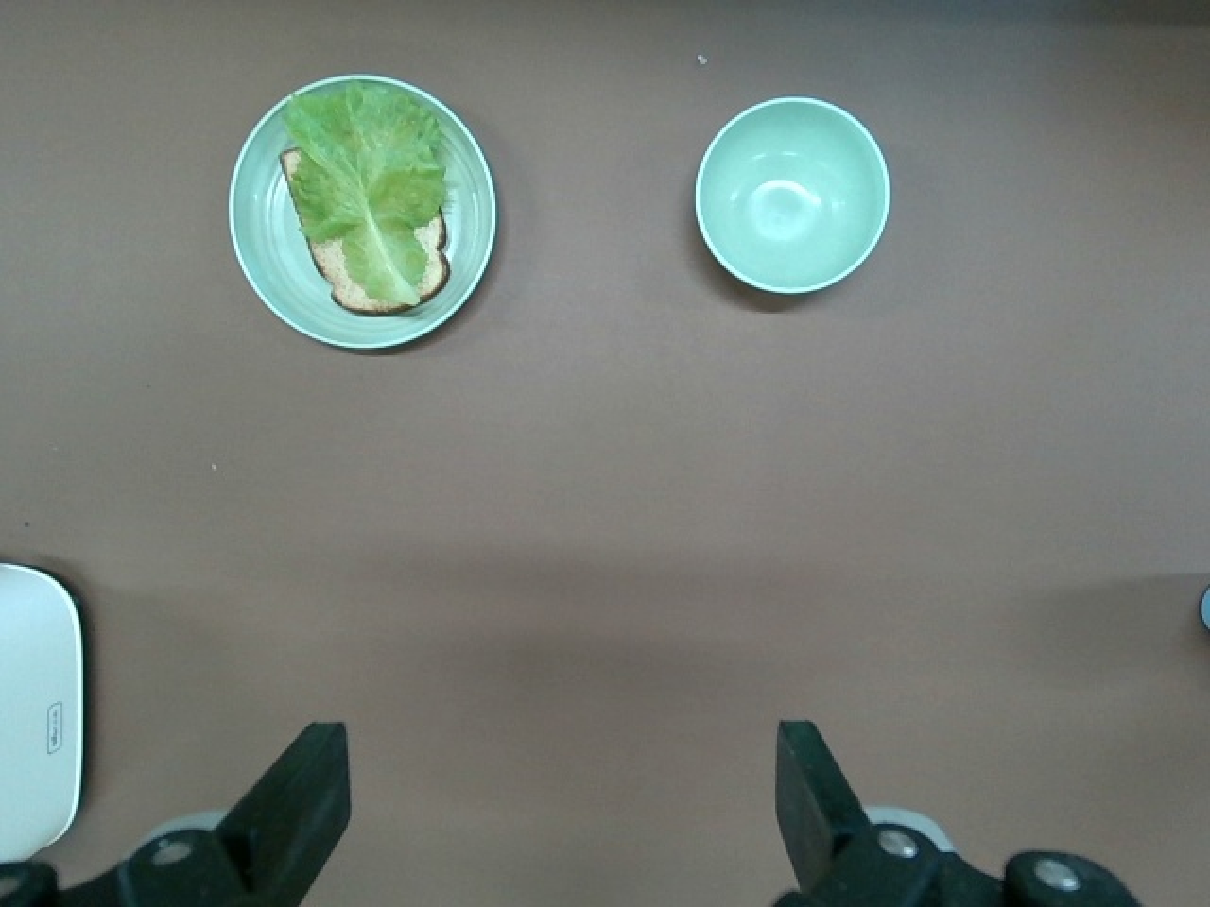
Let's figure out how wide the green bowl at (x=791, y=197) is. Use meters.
That'd be about 0.134m.
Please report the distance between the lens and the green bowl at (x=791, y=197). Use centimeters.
It's 54.6cm away.
